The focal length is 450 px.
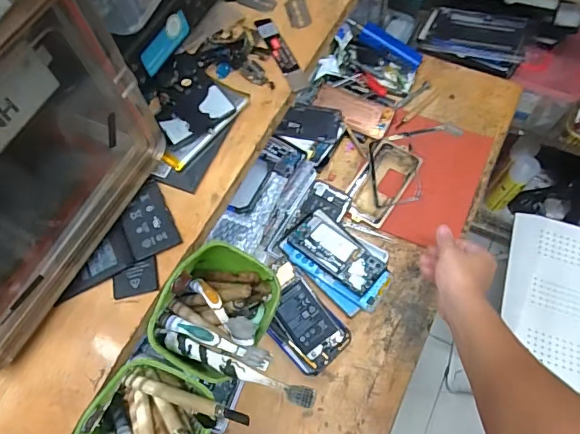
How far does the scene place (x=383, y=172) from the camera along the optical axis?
2.612ft

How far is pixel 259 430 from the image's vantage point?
650mm

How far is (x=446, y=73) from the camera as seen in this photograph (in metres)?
0.869

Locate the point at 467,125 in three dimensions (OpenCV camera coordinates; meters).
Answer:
(0.330, -0.170, 0.831)

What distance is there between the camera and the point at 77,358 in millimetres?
322

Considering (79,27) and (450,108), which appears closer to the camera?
(79,27)

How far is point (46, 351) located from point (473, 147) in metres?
0.723

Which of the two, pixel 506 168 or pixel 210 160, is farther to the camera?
pixel 506 168

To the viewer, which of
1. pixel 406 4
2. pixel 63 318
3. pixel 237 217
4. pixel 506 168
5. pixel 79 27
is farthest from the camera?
pixel 506 168

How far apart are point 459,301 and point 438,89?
49.0cm

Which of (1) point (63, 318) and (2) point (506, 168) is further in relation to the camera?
(2) point (506, 168)

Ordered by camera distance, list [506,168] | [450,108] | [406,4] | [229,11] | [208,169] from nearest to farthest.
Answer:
[208,169] < [229,11] < [450,108] < [406,4] < [506,168]

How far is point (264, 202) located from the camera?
26.77 inches

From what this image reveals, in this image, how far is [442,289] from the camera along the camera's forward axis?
0.545 m

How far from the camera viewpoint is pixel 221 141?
1.268 ft

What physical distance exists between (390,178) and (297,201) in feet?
0.560

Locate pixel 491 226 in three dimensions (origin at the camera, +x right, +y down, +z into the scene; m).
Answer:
(0.604, 0.029, 1.338)

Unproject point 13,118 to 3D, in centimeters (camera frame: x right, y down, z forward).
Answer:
(-15.4, -5.5, 25.0)

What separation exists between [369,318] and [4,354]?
1.700ft

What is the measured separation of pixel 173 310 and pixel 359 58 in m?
0.678

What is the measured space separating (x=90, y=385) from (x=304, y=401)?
15.1 centimetres

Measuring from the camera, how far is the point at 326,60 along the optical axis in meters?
0.885

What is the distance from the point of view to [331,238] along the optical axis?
2.379 feet
